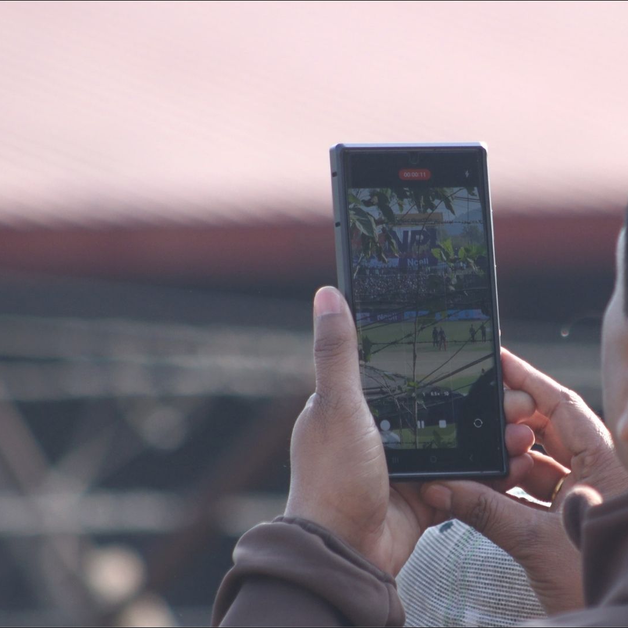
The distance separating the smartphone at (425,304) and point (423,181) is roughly 0.06 m.
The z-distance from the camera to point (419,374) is 0.84 m.
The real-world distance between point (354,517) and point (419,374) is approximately 0.11 m.
